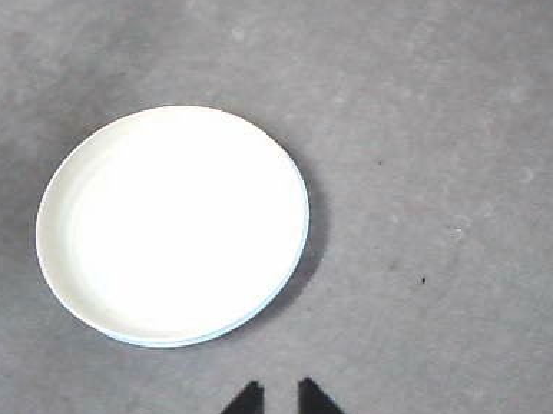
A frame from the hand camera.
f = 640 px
[request] In the real world, how wide is the white plate?
[reply] about 8 inches
